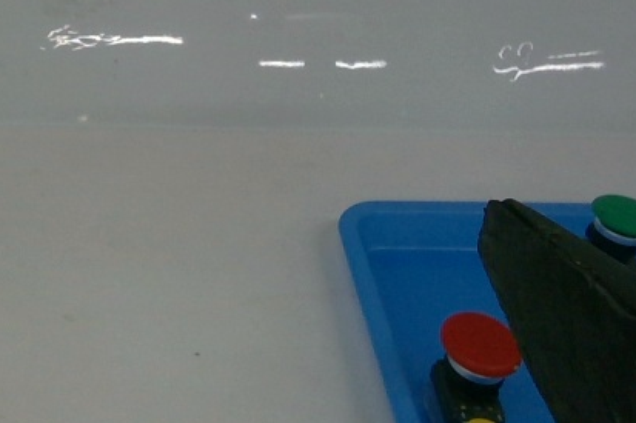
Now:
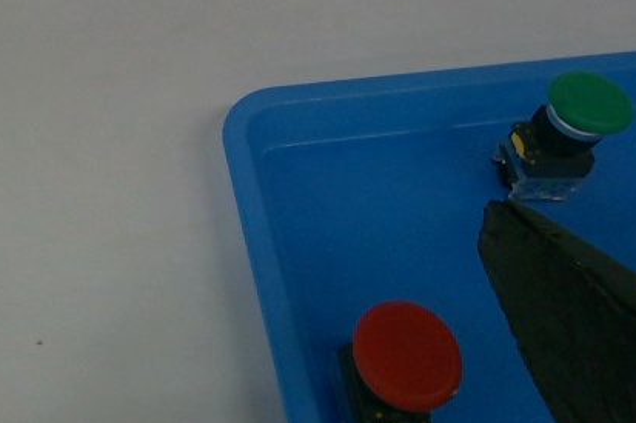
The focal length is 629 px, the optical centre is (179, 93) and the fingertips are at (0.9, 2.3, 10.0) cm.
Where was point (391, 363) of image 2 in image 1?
[469, 347]
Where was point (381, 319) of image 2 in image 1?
[458, 321]
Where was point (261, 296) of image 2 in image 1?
[371, 328]
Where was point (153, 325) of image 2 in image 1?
[284, 355]
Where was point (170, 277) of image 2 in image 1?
[297, 325]
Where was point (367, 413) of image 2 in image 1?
[454, 407]
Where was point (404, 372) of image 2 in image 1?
[478, 352]
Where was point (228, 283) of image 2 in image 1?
[343, 334]
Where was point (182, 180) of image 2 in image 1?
[306, 262]
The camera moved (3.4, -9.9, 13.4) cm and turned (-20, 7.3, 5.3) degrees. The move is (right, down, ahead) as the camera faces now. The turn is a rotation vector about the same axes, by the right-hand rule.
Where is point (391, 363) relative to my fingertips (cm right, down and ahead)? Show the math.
Match in image 1: (469, 347)
Lens distortion: small
Corrected for the turn = (469, 347) rotated by (20, -7.3, -5.3) degrees = (371, 88)
Shift in y = 88 - 363 = -275 px
Pixels from centre = 88 - 93 = -5 px
Depth = (focal length · move down - pixels from centre · move ahead) / shift = (629 · (-9.9) - (-5) · 13.4) / (-275) = (-6227.1 - (-67)) / (-275) = -6160.1 / (-275) = 22.4 cm
Right of the camera = (x - centre x) · depth / focal length = (391 - 179) · 22.4 / 629 = 7.5 cm
Down from the camera = (y - centre y) · depth / focal length = (363 - 93) · 22.4 / 629 = 9.6 cm
Offset = (right, down, depth) - fingertips = (7.5, 9.6, 22.4) - (0.9, 2.3, 10.0) = (6.6, 7.3, 12.4) cm
Would closing now pinch that exact spot? no
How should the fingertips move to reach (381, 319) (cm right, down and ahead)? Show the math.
Match in image 1: (458, 321)
Lens distortion: small
Corrected for the turn = (458, 321) rotated by (20, -7.3, -5.3) degrees = (363, 67)
Shift in y = 67 - 319 = -252 px
Pixels from centre = 67 - 93 = -26 px
Depth = (focal length · move down - pixels from centre · move ahead) / shift = (629 · (-9.9) - (-26) · 13.4) / (-252) = (-6227.1 - (-348.4)) / (-252) = -5878.7 / (-252) = 23.3 cm
Right of the camera = (x - centre x) · depth / focal length = (381 - 179) · 23.3 / 629 = 7.5 cm
Down from the camera = (y - centre y) · depth / focal length = (319 - 93) · 23.3 / 629 = 8.4 cm
Offset = (right, down, depth) - fingertips = (7.5, 8.4, 23.3) - (0.9, 2.3, 10.0) = (6.6, 6.1, 13.3) cm
Would closing now pinch that exact spot? no
